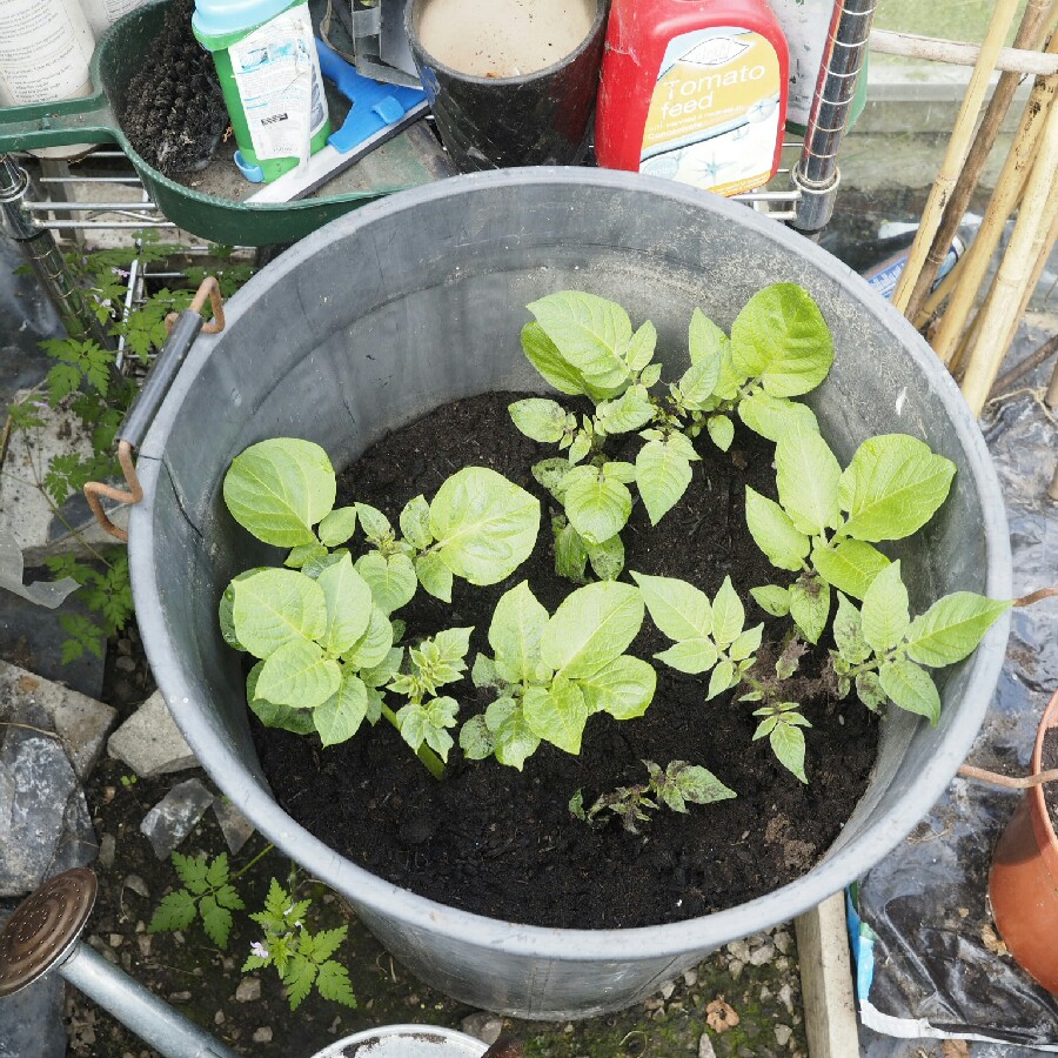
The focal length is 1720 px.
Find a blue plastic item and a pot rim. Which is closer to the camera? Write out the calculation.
Blue plastic item: at (363, 100), depth ≈ 110.7 cm
Pot rim: at (546, 935), depth ≈ 80.7 cm
Comparison: 80.7 < 110.7
Closer: pot rim
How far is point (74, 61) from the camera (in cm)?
106.0
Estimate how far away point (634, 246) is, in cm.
101.1
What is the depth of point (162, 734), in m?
1.243
